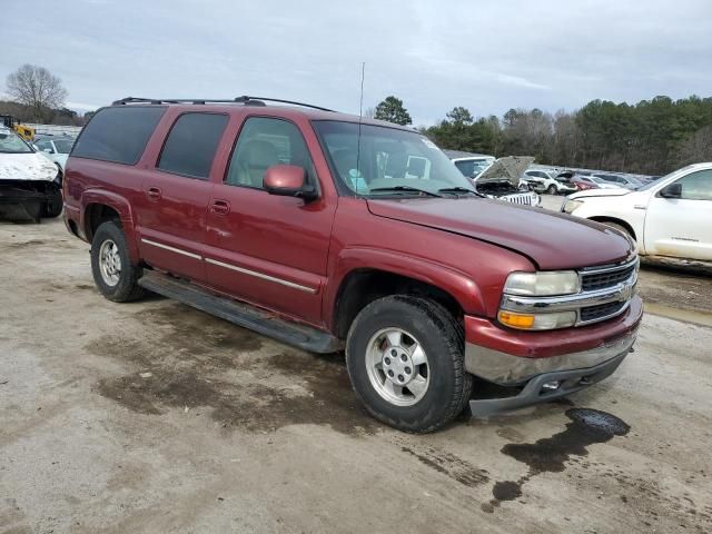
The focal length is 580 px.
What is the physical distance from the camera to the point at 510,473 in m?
3.04

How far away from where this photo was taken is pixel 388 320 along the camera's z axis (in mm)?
3316

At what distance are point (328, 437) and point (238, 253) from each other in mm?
1550

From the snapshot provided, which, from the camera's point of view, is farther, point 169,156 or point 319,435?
point 169,156

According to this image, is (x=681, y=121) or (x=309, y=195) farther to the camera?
(x=681, y=121)

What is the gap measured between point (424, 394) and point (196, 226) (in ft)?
7.48

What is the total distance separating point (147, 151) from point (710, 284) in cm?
776

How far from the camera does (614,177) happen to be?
41750 millimetres

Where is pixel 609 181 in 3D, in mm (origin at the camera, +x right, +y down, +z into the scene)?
(17153, -5768, 39562)

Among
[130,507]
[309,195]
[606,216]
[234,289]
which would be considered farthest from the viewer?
[606,216]

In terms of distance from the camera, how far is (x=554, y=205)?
87.5 ft

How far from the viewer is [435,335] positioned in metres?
3.12

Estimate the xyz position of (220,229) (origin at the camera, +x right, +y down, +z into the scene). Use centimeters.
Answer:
(-99, -27, 429)

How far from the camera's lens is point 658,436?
3.53m

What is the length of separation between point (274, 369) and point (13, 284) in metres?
3.66

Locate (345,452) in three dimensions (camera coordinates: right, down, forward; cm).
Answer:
(-6, 100, 315)

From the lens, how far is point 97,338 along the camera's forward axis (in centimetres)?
467

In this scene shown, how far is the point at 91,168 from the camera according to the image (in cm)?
564

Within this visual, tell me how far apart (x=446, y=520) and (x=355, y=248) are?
1.55 meters

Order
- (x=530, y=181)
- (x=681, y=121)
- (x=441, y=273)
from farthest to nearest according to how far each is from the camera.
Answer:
(x=681, y=121) → (x=530, y=181) → (x=441, y=273)

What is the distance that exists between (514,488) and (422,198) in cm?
187

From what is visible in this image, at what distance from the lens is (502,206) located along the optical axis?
4004 millimetres

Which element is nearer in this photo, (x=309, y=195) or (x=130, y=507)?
(x=130, y=507)
